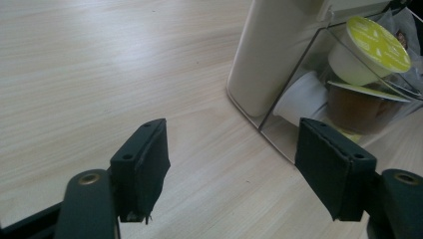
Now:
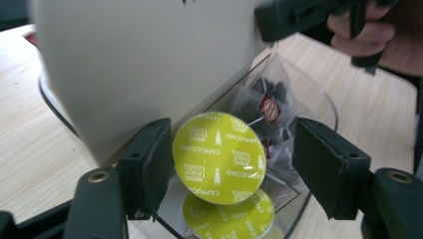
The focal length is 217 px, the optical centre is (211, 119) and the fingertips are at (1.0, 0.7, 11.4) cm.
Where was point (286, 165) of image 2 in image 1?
[414, 77]
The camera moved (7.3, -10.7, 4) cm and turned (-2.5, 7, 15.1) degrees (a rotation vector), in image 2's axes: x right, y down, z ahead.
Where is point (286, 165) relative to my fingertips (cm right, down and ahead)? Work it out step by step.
Same point in image 1: (414, 77)
Lens distortion: small
Without the rotation = (414, 77) rotated by (2.5, -7, -15.1) degrees = (355, 27)
Shift in y = 27 − 165 = -138 px
Pixels from centre = 27 − 119 = -92 px
Depth = (focal length × move down − pixels from centre × move ahead) ÷ shift = (217 × (-10.7) − (-92) × 4) ÷ (-138) = (-2321.9 − (-368)) ÷ (-138) = -1953.9 ÷ (-138) = 14.2 cm
Right of the camera = (x − centre x) × depth ÷ focal length = (286 − 211) × 14.2 ÷ 217 = 4.9 cm
Down from the camera = (y − centre y) × depth ÷ focal length = (165 − 119) × 14.2 ÷ 217 = 3.0 cm
From the fingertips = (right, down, depth) − fingertips = (4.9, 3.0, 14.2) − (1.0, 0.7, 11.4) = (3.9, 2.3, 2.8) cm
Would closing now pinch that exact spot? no
